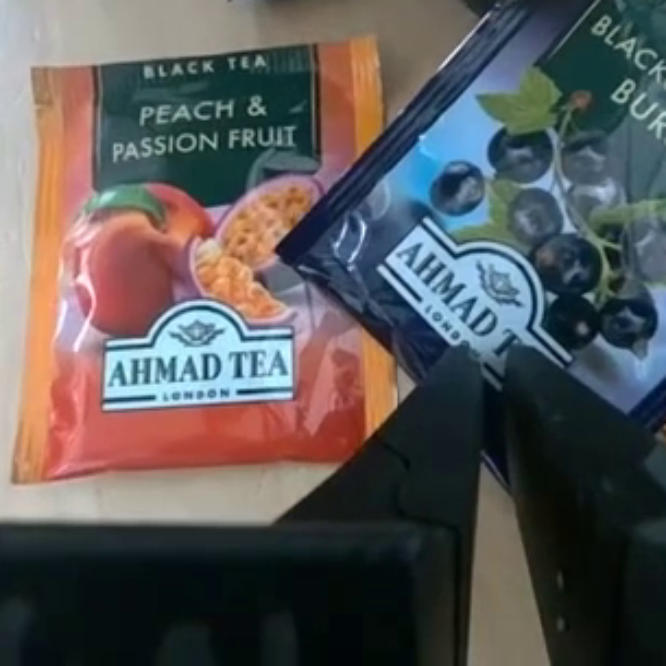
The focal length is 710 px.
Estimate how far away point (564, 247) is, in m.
0.109
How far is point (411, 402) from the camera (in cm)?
8.4
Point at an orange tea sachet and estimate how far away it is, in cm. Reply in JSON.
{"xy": [201, 367], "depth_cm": 12.1}
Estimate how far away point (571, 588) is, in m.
0.077
